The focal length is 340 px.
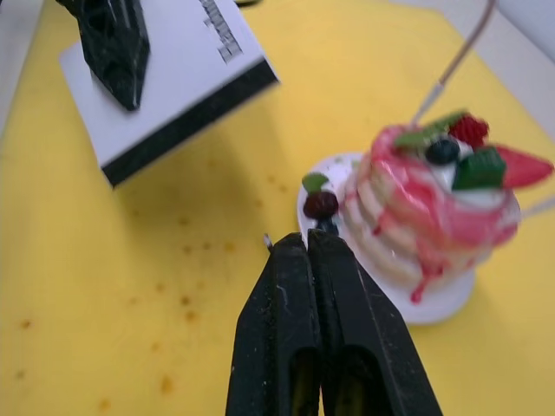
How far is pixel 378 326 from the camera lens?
0.209 feet

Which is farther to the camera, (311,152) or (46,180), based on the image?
(311,152)

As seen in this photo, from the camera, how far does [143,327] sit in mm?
164

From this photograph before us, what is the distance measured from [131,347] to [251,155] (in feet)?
0.472

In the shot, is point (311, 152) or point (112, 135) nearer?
point (112, 135)

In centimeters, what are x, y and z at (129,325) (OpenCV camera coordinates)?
(-7.2, 5.8, 16.2)

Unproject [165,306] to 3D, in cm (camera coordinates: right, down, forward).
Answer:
(-5.7, 5.2, 17.2)

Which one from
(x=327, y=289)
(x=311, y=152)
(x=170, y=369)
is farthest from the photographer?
(x=311, y=152)

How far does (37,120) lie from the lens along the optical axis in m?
0.213

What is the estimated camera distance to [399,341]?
2.45 inches

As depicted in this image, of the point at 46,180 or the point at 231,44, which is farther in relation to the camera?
the point at 46,180

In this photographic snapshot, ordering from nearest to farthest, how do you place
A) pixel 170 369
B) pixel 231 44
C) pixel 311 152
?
pixel 231 44
pixel 170 369
pixel 311 152

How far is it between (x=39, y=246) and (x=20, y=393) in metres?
0.067

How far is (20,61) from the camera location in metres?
0.238

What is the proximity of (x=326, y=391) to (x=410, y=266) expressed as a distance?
0.135 m

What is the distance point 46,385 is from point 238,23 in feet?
0.554

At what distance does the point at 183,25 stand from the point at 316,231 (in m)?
0.106

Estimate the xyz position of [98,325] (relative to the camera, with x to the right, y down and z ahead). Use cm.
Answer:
(-8.5, 5.7, 15.8)

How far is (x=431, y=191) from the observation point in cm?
16.4

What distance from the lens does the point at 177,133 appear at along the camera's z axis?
0.132 m

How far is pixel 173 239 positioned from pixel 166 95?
0.087 meters

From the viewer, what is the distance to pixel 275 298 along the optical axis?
68 millimetres

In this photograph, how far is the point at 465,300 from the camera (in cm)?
20.5
